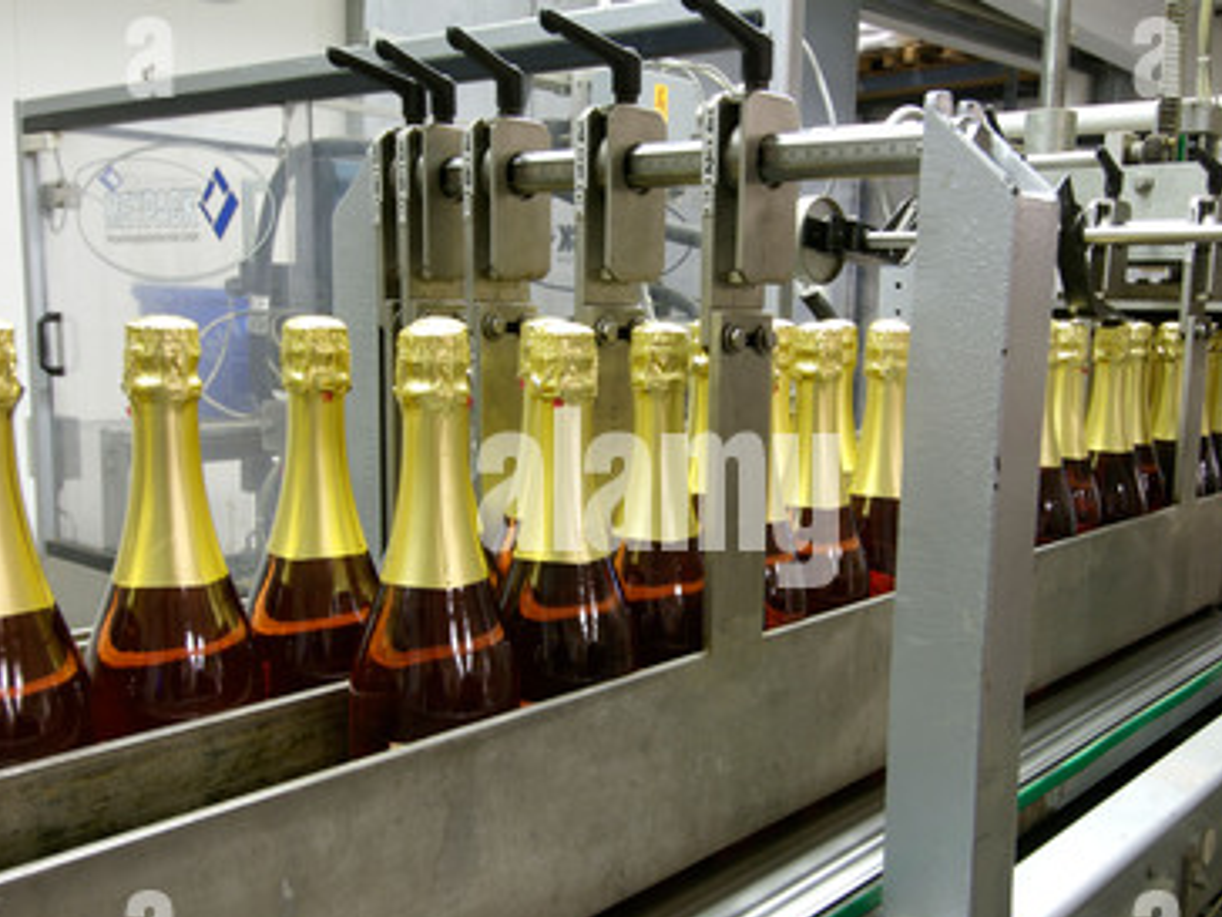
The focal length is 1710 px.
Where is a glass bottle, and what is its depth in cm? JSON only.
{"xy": [431, 565], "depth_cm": 92.0}
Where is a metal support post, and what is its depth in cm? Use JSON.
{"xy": [965, 565], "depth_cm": 80.8}
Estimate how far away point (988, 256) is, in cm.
78.8
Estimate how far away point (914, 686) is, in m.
0.84
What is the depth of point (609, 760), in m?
0.85
